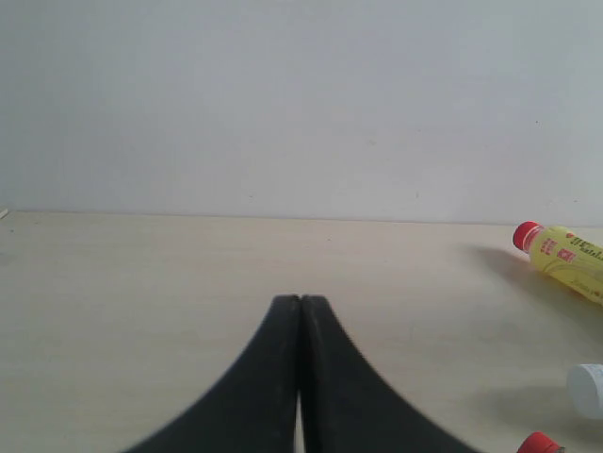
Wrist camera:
Quick check: how far is the surface at <148, 261> from the surface at <233, 416>? Roughly is fine. Don't use digits.
=> Five hundred forty millimetres.
Relative to the camera, is the surface at <270, 238> nearer than the surface at <233, 416>? Reply YES or NO.
=> NO.
camera to the surface at <181, 385> distance pls
Roughly is fine. Don't use digits.
=> Three hundred ninety-two millimetres.
Depth to the surface at <307, 127>, please. Roughly is fine. Don't use digits.
=> Six hundred fifty-two millimetres.
Give the range difference of the surface at <148, 261> relative to the surface at <389, 369>. Roughly is fine. Don't use digits.
=> One hundred fifty-three millimetres.
How far into the scene is the surface at <342, 211>, counting from the camera? Roughly is fine. Don't use digits.
=> Seven hundred sixteen millimetres.
